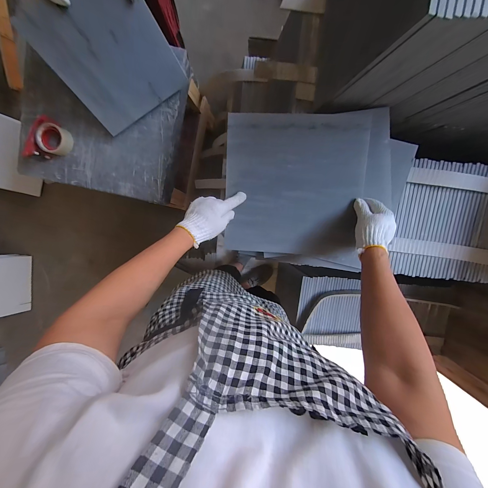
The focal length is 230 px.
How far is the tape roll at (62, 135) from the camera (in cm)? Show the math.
Edges: (34, 139), (73, 139)
Actual size ≈ 12.6 cm
Size in the image = 73 − 34 = 39 px
Depth = focal length × actual size / size in the image = 230 × 12.6 / 39 = 74.3 cm
